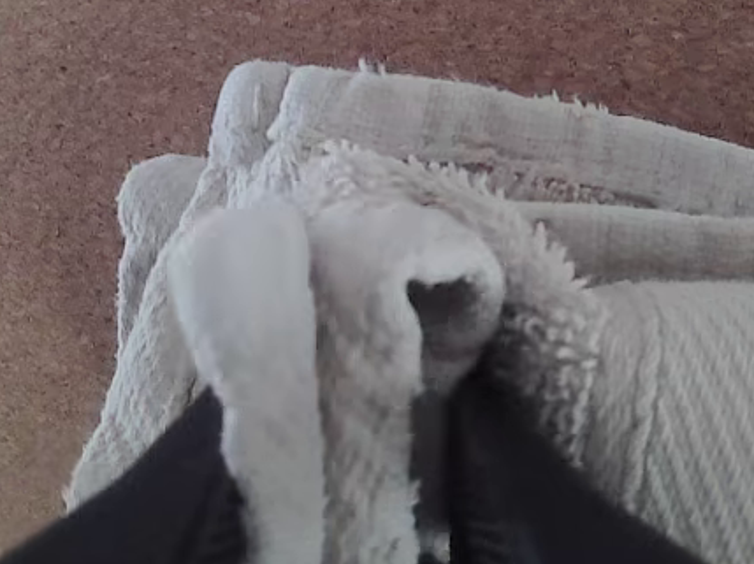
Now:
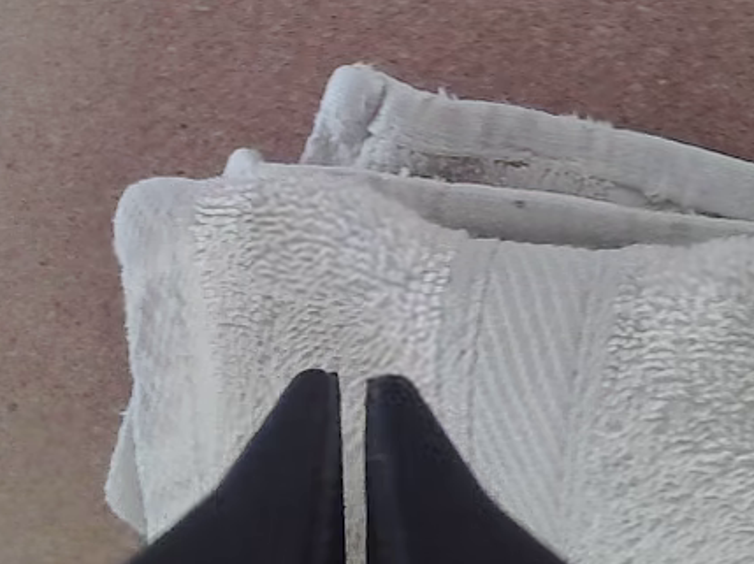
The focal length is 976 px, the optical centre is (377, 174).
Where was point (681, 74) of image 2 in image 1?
[702, 27]
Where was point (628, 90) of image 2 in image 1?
[631, 43]
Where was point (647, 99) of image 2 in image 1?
[658, 57]
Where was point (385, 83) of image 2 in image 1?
moved
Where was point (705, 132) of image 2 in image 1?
[733, 107]
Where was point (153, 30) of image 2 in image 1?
out of view
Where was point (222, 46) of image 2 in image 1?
out of view
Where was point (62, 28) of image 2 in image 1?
out of view
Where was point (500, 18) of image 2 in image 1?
out of view
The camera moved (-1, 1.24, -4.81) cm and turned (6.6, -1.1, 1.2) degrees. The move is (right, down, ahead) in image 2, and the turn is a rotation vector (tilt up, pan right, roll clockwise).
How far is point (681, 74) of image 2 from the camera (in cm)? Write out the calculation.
In image 1: (702, 27)
Lens distortion: too large to triangulate
Estimated depth ≈ 18.0 cm
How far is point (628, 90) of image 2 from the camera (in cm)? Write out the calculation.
In image 1: (631, 43)
Lens distortion: too large to triangulate
Estimated depth ≈ 18.4 cm
